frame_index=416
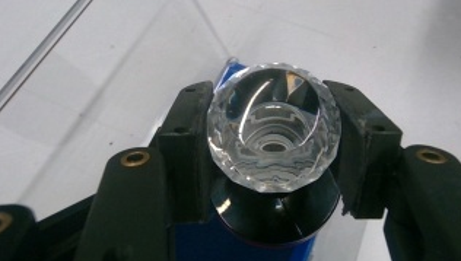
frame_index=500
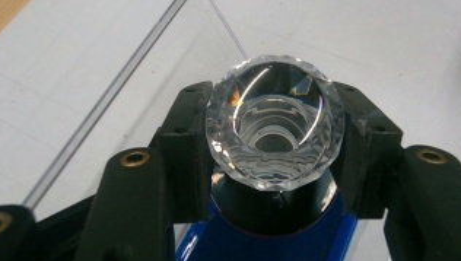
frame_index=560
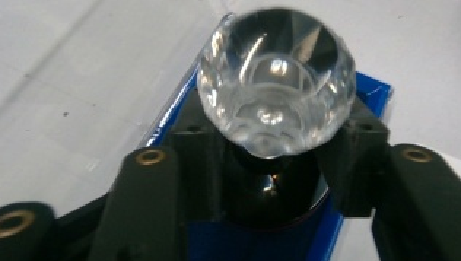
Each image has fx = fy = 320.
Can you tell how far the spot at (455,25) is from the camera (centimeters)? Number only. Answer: 17.0
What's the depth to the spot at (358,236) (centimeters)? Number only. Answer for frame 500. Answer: 18.0
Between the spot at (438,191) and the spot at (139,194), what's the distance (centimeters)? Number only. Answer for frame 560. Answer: 6.1
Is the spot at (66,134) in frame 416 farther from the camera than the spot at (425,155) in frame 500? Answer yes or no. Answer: yes
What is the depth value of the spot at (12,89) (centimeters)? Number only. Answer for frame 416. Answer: 11.3
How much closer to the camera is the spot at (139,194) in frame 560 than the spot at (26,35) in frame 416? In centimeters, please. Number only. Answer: 17.0
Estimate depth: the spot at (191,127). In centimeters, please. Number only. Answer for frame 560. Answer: 8.6
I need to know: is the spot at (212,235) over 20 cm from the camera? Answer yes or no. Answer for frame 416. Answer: no
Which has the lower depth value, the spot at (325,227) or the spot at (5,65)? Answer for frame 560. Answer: spot at (325,227)
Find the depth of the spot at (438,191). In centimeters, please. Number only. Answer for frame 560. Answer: 6.2
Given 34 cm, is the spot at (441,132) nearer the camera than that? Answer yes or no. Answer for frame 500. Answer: yes
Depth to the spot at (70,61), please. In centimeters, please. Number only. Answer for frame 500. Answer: 25.7
